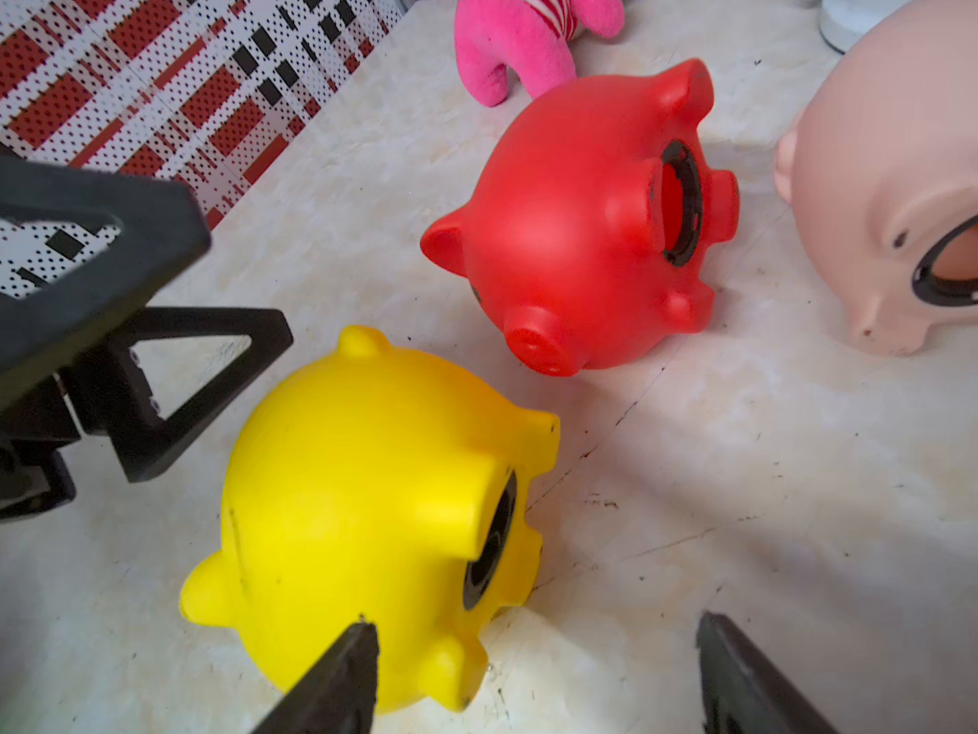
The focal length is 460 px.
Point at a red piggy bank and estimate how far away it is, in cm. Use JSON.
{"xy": [598, 210], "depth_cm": 16.3}
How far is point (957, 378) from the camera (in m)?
0.18
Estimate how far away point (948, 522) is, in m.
0.16
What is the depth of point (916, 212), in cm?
12.9
